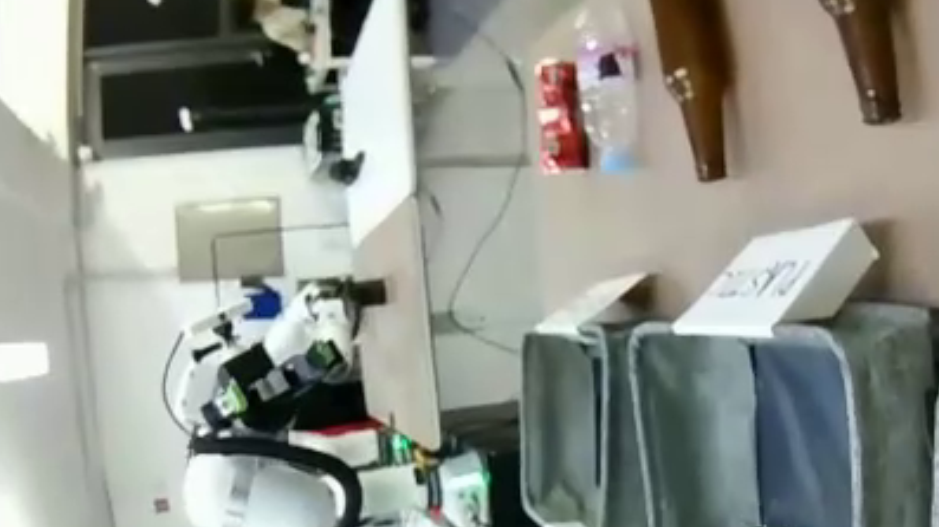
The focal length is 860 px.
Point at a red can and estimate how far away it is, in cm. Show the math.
Position in the image: (559, 116)
Edge pixels: (559, 61), (564, 170)
Size in the image = √((564 - 559)² + (170 - 61)²) = 109 px
True size ≈ 12.8 cm
Distance = focal length · true size / size in the image = 860 · 12.8 / 109 = 101.0 cm
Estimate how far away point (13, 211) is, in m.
4.039
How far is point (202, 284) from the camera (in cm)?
560.8
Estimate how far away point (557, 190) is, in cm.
109.5
